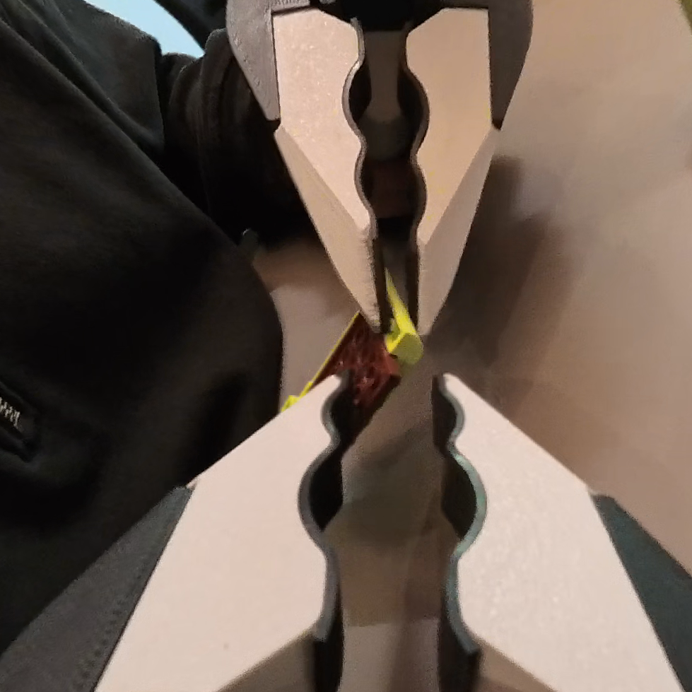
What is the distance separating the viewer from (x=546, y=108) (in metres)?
0.263

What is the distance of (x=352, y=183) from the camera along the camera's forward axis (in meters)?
0.164

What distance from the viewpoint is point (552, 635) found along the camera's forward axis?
0.209ft

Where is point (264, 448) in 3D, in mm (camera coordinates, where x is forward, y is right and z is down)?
(103, -14, 20)

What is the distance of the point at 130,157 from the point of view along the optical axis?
12.17 inches

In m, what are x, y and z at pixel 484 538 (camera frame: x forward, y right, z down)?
(0.080, 0.021, 0.029)

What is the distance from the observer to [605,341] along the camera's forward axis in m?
0.172

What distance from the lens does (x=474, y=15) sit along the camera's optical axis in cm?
18.3

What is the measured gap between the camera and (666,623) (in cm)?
6.4

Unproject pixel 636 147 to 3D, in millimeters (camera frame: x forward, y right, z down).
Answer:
(211, 107, -70)

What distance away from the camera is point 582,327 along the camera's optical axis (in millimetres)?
181

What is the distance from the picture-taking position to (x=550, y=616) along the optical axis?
66mm
